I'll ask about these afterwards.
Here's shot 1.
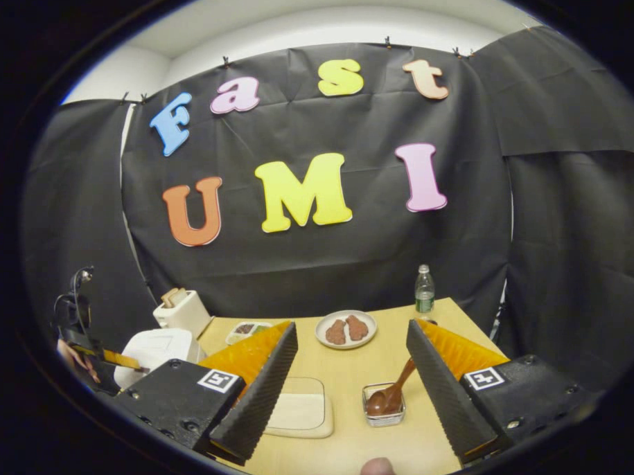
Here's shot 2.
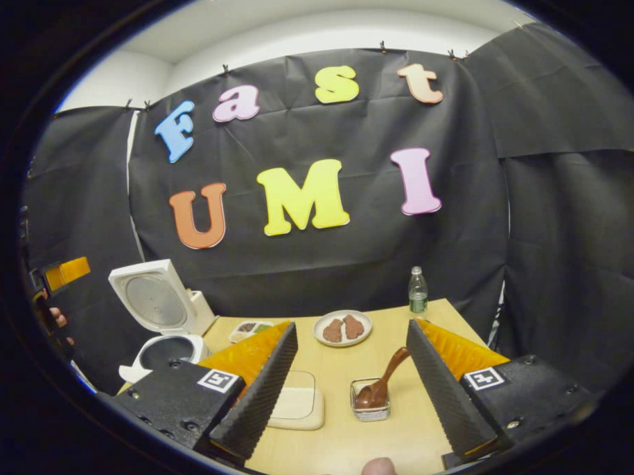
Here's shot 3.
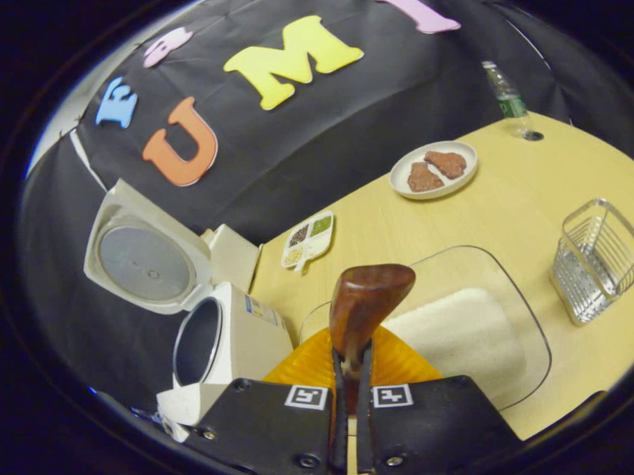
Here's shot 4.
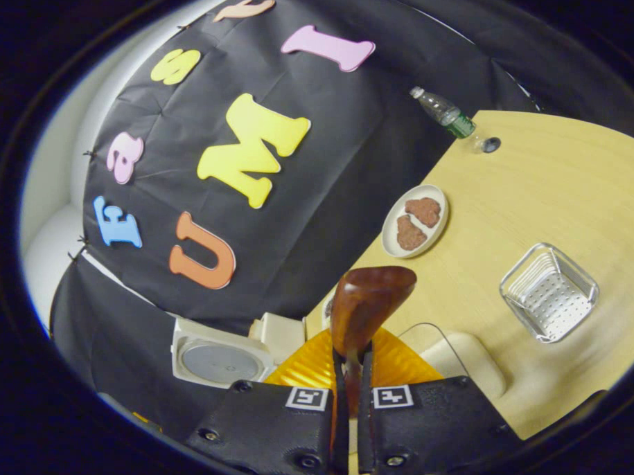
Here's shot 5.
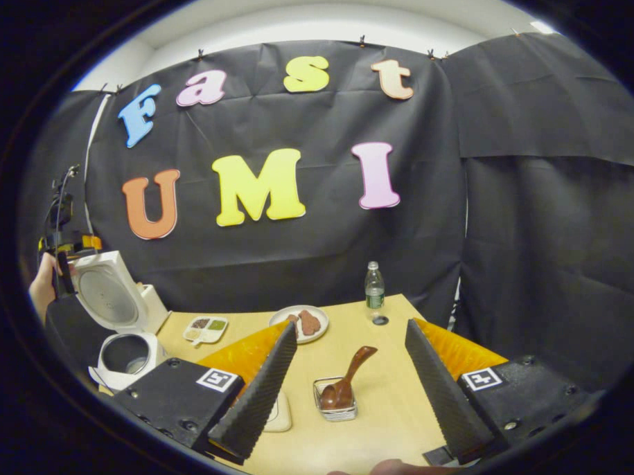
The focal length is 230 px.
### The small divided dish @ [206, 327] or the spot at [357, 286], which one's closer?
the small divided dish @ [206, 327]

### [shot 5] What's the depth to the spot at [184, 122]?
72.1 centimeters

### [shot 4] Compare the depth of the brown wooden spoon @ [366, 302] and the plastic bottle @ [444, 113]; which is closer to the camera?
the brown wooden spoon

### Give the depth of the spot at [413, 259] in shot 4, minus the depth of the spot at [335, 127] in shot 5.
-37.6 centimeters

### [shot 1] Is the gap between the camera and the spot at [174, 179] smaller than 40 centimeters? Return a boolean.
false

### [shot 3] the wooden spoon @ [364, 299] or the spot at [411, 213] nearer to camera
the wooden spoon @ [364, 299]

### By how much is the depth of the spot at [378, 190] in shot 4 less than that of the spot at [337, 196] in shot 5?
18.8 centimeters

